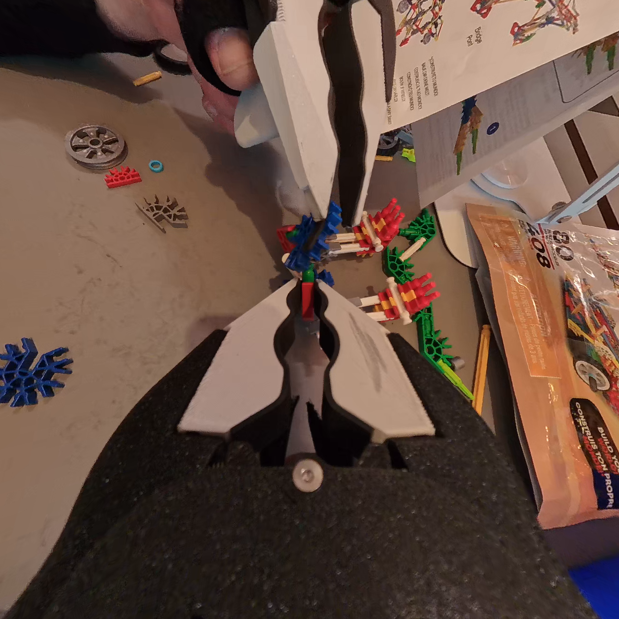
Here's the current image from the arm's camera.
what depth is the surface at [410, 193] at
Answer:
about 24.5 centimeters
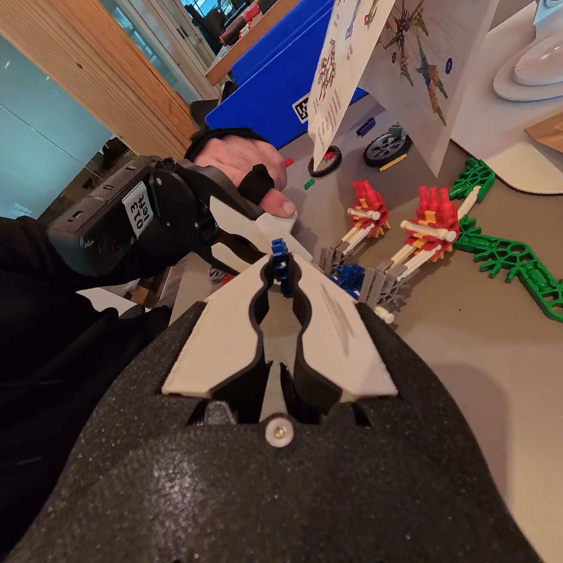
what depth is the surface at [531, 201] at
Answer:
about 15.2 centimeters
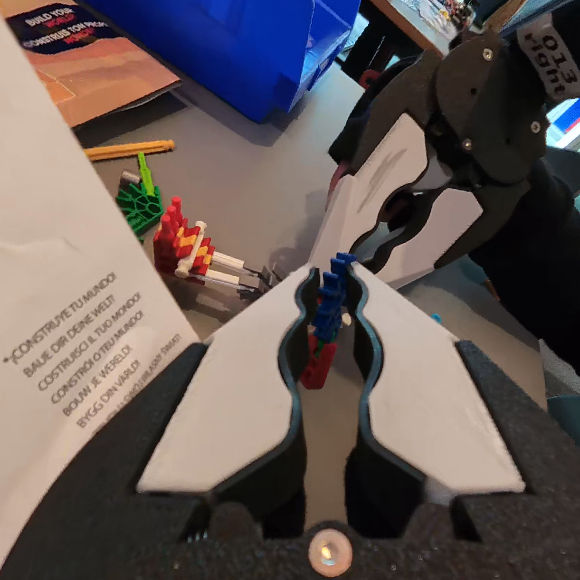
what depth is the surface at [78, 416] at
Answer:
about 7.9 centimeters
